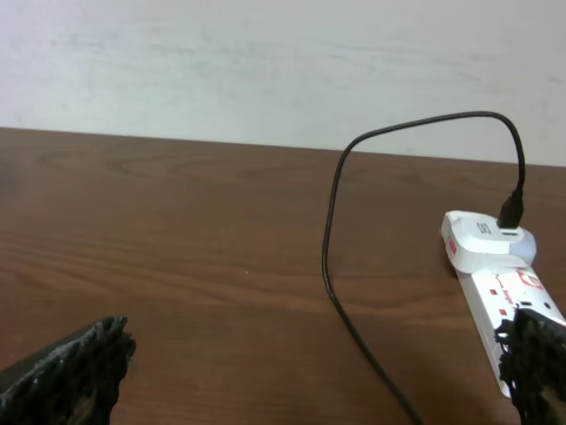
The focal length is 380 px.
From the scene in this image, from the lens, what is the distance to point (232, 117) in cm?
61.1

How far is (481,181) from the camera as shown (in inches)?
20.07

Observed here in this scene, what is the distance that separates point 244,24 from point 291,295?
0.399 meters

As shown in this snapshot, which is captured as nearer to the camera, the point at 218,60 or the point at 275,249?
the point at 275,249

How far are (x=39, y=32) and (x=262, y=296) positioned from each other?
54.6 centimetres

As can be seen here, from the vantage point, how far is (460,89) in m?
0.540

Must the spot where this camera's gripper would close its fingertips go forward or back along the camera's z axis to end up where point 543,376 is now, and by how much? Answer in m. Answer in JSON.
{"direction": "back", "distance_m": 0.023}

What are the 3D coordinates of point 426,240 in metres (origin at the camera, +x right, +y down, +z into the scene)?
(0.153, 0.030, 0.399)

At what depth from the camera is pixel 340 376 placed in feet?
0.871

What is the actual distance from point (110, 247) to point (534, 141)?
605 mm

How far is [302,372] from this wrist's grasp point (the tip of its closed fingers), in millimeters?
192

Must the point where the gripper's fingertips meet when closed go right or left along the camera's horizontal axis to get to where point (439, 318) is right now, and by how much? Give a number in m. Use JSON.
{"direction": "right", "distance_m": 0.123}

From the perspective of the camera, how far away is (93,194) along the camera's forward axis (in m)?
0.495

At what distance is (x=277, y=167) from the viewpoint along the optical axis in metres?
0.554

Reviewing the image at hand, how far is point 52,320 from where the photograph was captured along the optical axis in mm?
319

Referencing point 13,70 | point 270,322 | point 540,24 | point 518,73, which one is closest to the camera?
point 270,322

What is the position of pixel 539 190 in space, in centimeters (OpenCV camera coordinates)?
(34.4, -2.9, 48.8)

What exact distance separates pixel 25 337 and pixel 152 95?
41.5cm

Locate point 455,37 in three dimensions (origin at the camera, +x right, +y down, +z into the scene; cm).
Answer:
(23.8, -24.1, 50.7)

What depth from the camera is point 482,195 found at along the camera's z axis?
0.478 m

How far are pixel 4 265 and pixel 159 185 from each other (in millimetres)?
189

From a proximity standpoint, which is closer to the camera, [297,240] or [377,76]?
[297,240]

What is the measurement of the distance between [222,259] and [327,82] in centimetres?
32.6

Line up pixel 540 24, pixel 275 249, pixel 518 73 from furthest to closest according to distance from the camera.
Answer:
pixel 518 73, pixel 540 24, pixel 275 249

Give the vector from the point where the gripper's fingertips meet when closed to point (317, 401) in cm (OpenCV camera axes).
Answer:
(1.7, 9.0, 15.5)

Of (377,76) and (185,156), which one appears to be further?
(185,156)

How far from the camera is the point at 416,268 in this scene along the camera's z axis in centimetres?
36.0
